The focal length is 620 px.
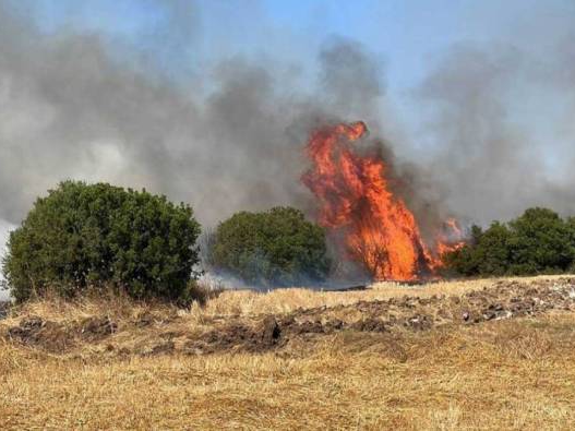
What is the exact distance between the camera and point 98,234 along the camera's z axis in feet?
74.3

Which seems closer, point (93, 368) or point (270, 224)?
point (93, 368)

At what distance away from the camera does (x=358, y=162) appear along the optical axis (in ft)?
254

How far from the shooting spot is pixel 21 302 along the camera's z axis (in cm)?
2327

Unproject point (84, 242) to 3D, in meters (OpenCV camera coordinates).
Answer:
(-7.40, 0.99, 22.52)

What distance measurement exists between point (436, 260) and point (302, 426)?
241 feet

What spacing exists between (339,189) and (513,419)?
69366 millimetres

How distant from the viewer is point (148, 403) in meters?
8.88

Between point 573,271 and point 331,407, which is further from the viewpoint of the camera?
point 573,271

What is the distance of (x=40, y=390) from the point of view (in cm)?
980

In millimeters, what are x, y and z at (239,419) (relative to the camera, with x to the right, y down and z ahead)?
(-627, 2661, 8105)

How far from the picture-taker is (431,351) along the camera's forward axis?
12.6 m

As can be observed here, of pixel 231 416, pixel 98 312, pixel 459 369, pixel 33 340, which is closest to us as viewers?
pixel 231 416

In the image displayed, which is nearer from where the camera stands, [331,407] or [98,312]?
[331,407]

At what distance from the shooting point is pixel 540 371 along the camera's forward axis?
10975mm

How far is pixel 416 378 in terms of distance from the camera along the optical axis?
1062cm

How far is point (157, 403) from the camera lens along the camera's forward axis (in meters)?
8.88

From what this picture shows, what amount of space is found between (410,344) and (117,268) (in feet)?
42.3

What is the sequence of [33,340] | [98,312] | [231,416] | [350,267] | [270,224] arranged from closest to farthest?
1. [231,416]
2. [33,340]
3. [98,312]
4. [270,224]
5. [350,267]

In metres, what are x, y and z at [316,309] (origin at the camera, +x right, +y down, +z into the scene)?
(1.00, 3.19, 21.15)

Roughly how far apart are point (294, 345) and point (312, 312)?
5.94 m

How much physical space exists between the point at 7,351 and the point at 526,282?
33.6 m

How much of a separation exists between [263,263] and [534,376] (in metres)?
50.1
